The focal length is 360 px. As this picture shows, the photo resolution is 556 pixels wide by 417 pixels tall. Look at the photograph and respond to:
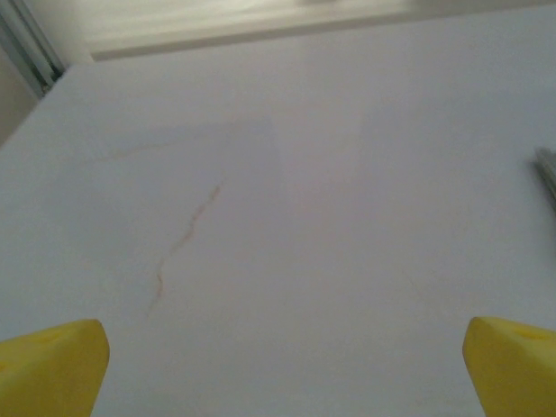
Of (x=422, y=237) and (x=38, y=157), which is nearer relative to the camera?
(x=422, y=237)

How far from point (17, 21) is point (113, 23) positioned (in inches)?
3.95

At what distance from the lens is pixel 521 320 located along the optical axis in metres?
0.152

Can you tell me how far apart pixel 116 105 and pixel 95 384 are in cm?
29.2

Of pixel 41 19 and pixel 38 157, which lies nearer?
pixel 38 157

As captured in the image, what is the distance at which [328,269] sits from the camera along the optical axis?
0.597 ft

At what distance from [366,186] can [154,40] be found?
1.114ft

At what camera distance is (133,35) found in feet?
1.358

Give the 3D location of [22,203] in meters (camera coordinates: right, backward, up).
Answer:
(-0.183, -0.251, 0.003)

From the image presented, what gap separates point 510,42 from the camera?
307 mm

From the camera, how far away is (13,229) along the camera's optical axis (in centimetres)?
23.5

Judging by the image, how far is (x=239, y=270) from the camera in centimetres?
18.9

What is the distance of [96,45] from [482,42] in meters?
0.421

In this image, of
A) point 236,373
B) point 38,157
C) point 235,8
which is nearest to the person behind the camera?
point 236,373

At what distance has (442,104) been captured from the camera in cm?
26.2

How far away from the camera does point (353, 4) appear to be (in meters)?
0.384

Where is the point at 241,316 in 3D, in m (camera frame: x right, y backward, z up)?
(-0.017, -0.171, -0.052)

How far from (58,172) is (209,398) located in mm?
214

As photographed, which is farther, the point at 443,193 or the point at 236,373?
the point at 443,193

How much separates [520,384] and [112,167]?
268mm

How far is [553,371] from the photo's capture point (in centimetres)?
6.7

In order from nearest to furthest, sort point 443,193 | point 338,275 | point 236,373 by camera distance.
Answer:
point 236,373 → point 338,275 → point 443,193

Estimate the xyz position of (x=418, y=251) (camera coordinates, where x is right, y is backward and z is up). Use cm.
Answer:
(7.2, -18.2, -2.2)
